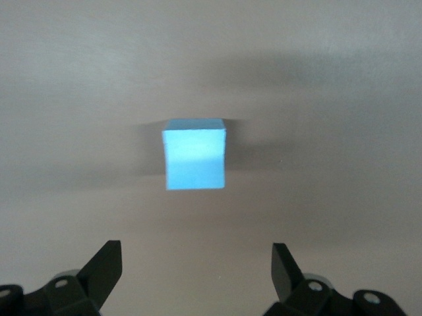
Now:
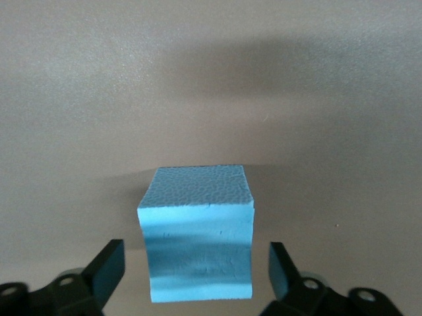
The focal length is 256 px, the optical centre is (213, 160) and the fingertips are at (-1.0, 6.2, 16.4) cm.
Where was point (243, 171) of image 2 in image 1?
[221, 120]
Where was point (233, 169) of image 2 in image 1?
[215, 120]
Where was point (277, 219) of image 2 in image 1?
[241, 155]
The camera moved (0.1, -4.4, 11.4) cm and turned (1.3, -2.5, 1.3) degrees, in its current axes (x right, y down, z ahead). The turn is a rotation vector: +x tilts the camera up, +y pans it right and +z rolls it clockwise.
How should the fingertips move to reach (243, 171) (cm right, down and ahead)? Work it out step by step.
Same point in image 1: (221, 120)
Lens distortion: small
Corrected for the turn = (221, 120) rotated by (-1.3, 2.5, -1.3) degrees = (231, 126)
Shift in y = 126 - 171 = -45 px
Pixels from centre = 126 - 160 = -34 px
Depth = (focal length · move down - pixels from centre · move ahead) / shift = (256 · (-4.4) - (-34) · 11.4) / (-45) = (-1126.4 - (-387.6)) / (-45) = -738.8 / (-45) = 16.4 cm
Right of the camera = (x - centre x) · depth / focal length = (243 - 213) · 16.4 / 256 = 1.9 cm
Down from the camera = (y - centre y) · depth / focal length = (171 - 160) · 16.4 / 256 = 0.7 cm
Offset = (right, down, depth) - fingertips = (1.9, 0.7, 16.4) - (-1.0, 6.2, 16.4) = (2.9, -5.5, 0.0) cm
Between the fingers? no
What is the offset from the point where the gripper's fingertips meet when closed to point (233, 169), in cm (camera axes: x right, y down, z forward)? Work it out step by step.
Same point in image 1: (215, 120)
Lens distortion: small
Corrected for the turn = (215, 120) rotated by (-1.3, 2.5, -1.3) degrees = (225, 126)
Shift in y = 126 - 169 = -43 px
Pixels from centre = 126 - 160 = -34 px
Depth = (focal length · move down - pixels from centre · move ahead) / shift = (256 · (-4.4) - (-34) · 11.4) / (-43) = (-1126.4 - (-387.6)) / (-43) = -738.8 / (-43) = 17.2 cm
Right of the camera = (x - centre x) · depth / focal length = (233 - 213) · 17.2 / 256 = 1.3 cm
Down from the camera = (y - centre y) · depth / focal length = (169 - 160) · 17.2 / 256 = 0.6 cm
Offset = (right, down, depth) - fingertips = (1.3, 0.6, 17.2) - (-1.0, 6.2, 16.4) = (2.3, -5.6, 0.8) cm
Between the fingers? no
